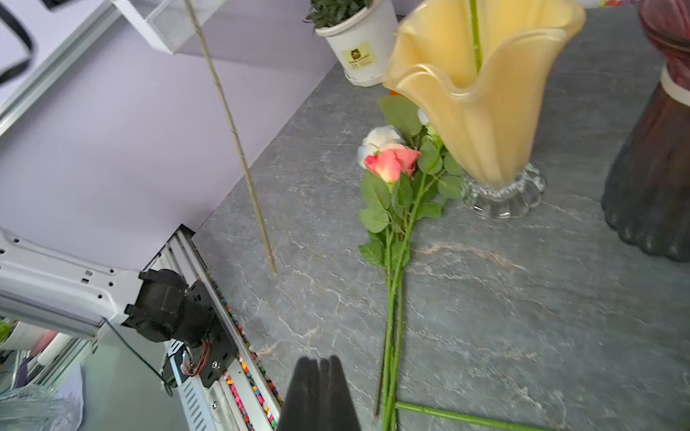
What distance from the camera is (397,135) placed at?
0.49 m

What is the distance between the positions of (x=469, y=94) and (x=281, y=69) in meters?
0.64

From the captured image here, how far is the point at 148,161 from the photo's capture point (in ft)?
2.09

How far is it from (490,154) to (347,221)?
24.6 cm

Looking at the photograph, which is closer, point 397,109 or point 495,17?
point 495,17

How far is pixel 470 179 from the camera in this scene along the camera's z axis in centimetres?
40.0

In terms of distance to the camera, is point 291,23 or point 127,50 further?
point 291,23

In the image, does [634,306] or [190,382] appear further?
[190,382]

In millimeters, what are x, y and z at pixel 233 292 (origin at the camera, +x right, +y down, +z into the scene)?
(-203, 128, 544)

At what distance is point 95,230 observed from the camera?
625 mm

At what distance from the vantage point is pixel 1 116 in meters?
0.45

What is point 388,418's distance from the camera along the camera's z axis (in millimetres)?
340

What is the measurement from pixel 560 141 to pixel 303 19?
2.045ft

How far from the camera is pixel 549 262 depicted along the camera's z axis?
356mm

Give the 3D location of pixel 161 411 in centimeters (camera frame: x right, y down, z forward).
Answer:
(-29.9, 29.6, 48.3)

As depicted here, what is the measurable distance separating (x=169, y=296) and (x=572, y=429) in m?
0.48

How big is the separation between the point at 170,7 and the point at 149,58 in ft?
0.55

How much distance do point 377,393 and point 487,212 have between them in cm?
24.2

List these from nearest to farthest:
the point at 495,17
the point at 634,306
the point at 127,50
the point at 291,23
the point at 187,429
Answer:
1. the point at 495,17
2. the point at 634,306
3. the point at 187,429
4. the point at 127,50
5. the point at 291,23

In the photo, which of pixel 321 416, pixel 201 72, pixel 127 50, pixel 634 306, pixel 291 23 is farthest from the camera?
pixel 291 23

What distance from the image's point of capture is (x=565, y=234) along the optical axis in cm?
36.2

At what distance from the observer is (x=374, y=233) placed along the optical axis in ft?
1.48

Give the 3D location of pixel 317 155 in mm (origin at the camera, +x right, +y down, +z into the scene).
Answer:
(-60, -118, 630)
